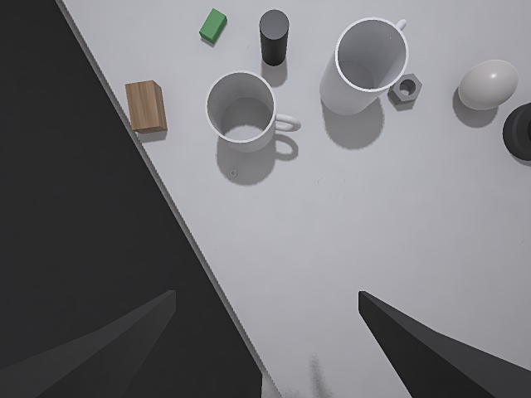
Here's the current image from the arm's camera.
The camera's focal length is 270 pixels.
Q1. Are my fingertips within 20cm of the ball at pixel (x=488, y=84)? Write 1 for yes and 0 for no.
A1. 0

Q2. What's the left-right and up-down distance between where the gripper is pointing and the block at pixel (x=213, y=26)?
A2. About 8.2cm left and 31.4cm up.

Q3. Please report the distance between the fingertips and the mug at pixel (x=245, y=111).
A3. The gap is 33.8cm.

Q4. what's the side-to-side gap from the fingers to the mug at pixel (x=363, y=65)
A4. That's 15.0cm right.

Q5. Give the up/down error between the gripper's forward axis and the nut at pixel (x=411, y=88), measured in the wrist camera view.
A5. I'd say 21.9cm up.

